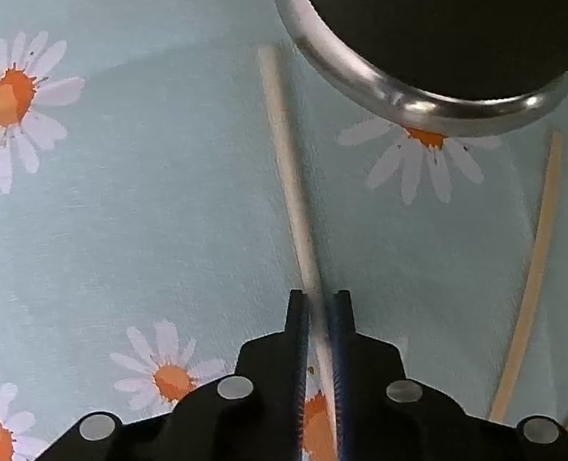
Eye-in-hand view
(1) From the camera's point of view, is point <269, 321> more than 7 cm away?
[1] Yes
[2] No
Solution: 1
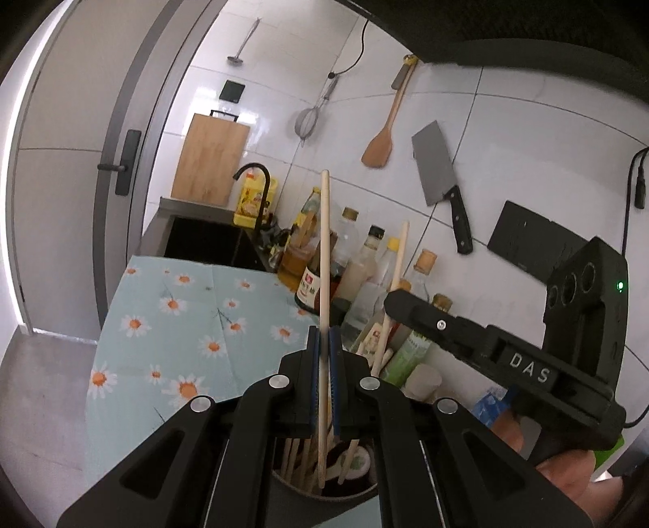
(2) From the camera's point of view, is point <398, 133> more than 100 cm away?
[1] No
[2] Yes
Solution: 1
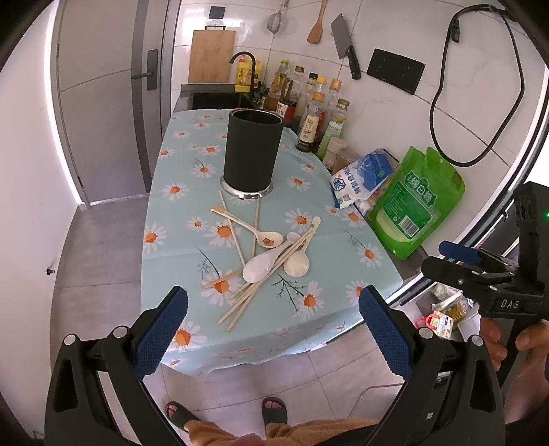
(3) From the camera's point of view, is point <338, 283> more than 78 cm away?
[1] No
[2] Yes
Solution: 1
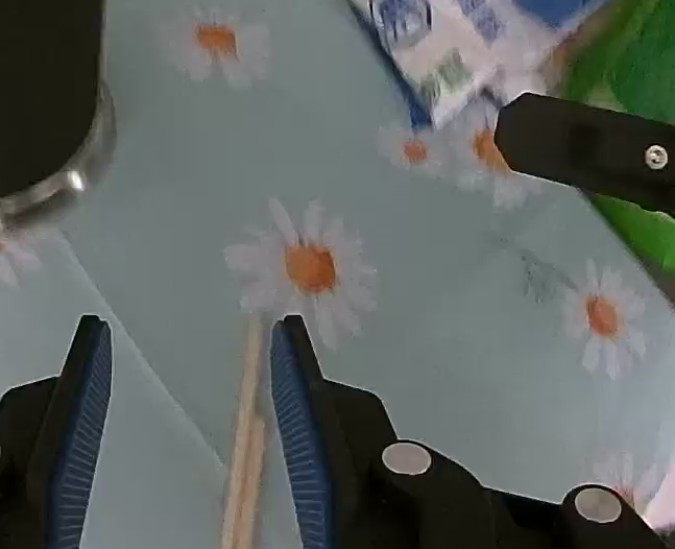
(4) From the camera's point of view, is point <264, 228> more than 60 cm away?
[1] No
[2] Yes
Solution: 1
